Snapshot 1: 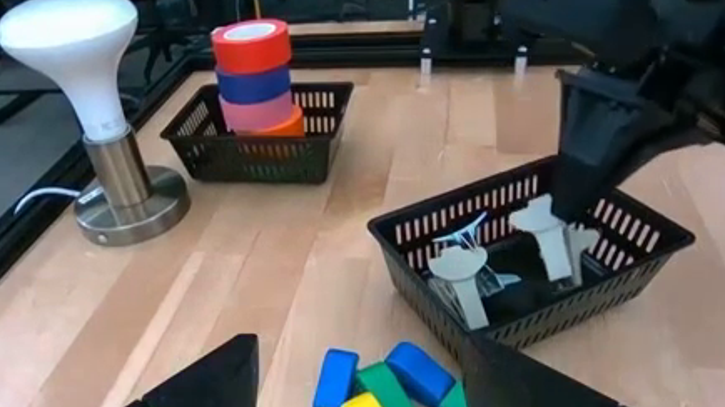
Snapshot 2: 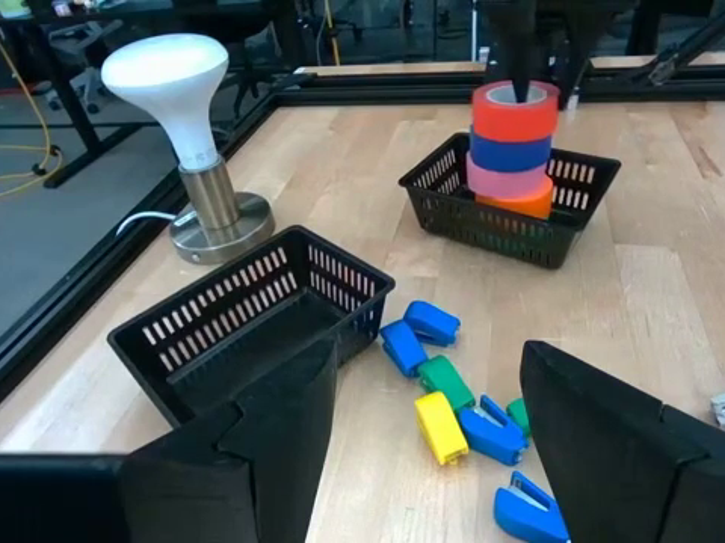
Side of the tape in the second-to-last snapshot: left.
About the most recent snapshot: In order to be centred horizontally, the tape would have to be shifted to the left.
